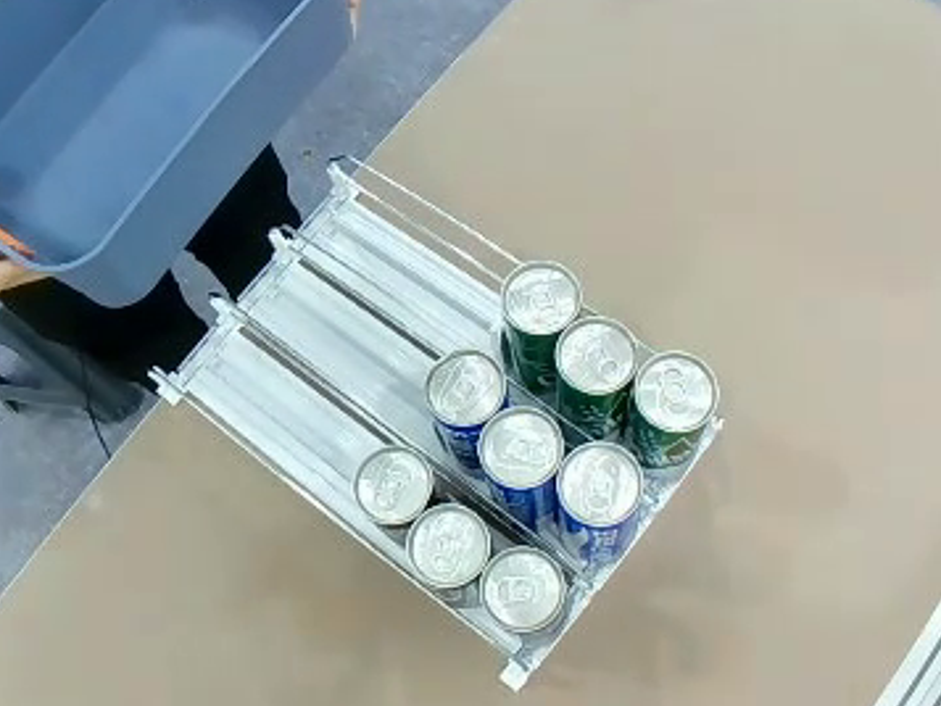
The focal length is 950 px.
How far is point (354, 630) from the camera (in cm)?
70.0
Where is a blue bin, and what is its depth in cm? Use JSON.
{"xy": [114, 90], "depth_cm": 62.2}
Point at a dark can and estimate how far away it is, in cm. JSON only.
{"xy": [467, 380], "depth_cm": 55.5}
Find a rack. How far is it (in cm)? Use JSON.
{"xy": [309, 372], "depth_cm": 75.9}
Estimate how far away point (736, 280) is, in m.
0.700
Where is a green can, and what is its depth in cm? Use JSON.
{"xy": [594, 349], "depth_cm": 56.7}
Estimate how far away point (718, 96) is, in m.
0.744
